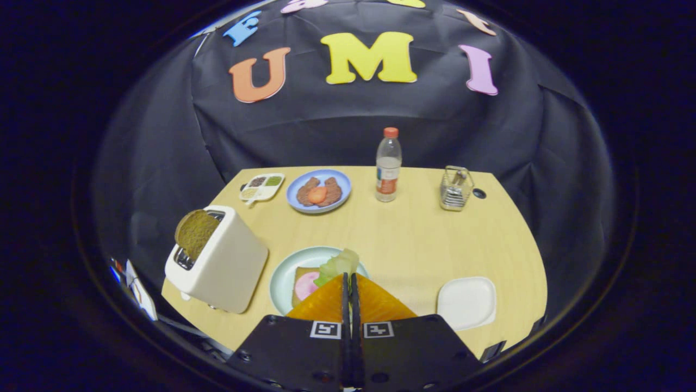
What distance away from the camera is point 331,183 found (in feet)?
1.858

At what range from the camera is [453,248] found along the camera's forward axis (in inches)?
13.95

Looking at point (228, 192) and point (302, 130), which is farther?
point (302, 130)

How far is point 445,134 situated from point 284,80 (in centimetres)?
74.6

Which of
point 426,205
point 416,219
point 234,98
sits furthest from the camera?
point 234,98

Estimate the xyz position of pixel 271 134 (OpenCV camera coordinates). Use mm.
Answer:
(-381, -350, 693)

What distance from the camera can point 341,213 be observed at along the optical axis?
48.4cm

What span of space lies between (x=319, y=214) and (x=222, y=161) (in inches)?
29.46

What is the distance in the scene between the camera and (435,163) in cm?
75.1

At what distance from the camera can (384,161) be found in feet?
1.379

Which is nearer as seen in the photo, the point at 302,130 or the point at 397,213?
the point at 397,213

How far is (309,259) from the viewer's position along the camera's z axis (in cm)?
35.7

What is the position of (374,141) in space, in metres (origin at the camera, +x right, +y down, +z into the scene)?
(0.093, -0.289, 0.711)

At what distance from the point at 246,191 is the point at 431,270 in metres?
0.641

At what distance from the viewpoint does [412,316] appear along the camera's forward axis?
0.237 feet

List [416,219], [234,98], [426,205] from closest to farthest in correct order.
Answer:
[416,219]
[426,205]
[234,98]

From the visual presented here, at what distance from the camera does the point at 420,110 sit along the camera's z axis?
0.586 m

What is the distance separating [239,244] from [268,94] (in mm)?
702

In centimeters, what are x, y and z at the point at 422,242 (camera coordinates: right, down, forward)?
(16.4, 11.4, 38.3)

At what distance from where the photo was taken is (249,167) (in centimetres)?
81.4

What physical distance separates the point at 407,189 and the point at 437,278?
33.6cm

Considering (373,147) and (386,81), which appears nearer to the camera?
(386,81)

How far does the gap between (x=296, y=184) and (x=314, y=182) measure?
0.204 ft
